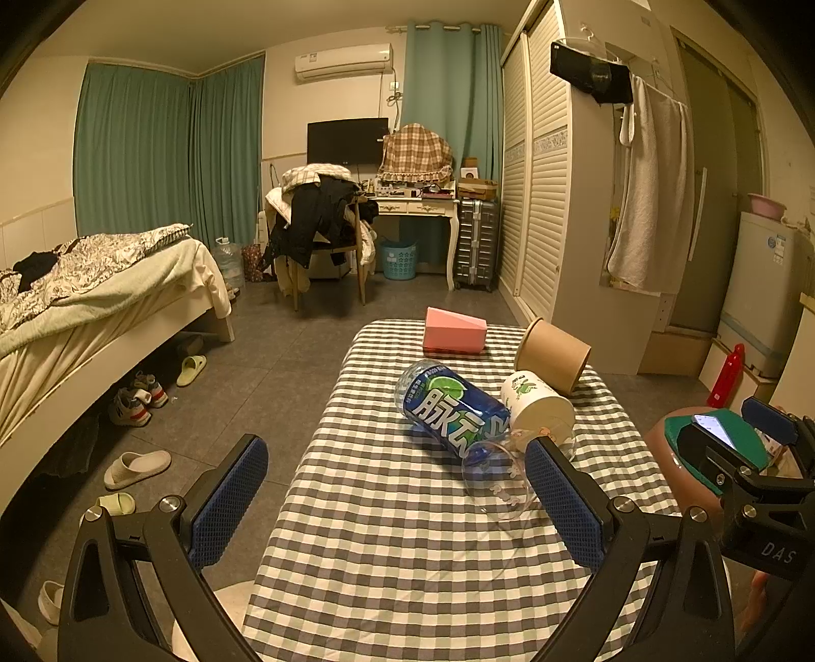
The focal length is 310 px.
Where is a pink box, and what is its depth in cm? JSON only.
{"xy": [451, 332], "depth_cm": 46.0}
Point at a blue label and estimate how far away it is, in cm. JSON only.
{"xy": [457, 412], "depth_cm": 26.8}
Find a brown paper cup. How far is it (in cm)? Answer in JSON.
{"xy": [550, 352], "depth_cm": 36.4}
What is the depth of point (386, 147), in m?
2.187
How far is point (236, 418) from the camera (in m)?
1.049
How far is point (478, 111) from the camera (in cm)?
200.8
